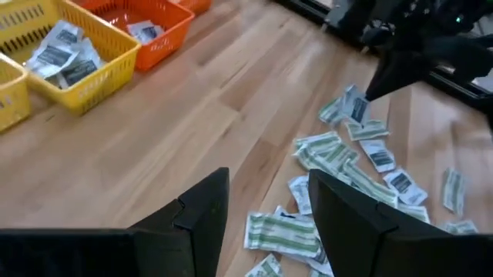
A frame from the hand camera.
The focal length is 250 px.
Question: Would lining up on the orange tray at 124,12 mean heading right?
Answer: no

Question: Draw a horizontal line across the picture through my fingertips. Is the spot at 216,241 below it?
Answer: Yes.

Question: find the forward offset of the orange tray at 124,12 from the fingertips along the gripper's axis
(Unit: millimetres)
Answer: To be level with the orange tray at 124,12, the gripper must still advance 361 millimeters.

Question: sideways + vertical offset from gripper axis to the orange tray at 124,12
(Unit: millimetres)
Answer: The in-plane displacement from the gripper axis to the orange tray at 124,12 amounts to 217 millimeters to the left and 115 millimeters up.

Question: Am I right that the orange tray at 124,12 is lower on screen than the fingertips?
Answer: No.

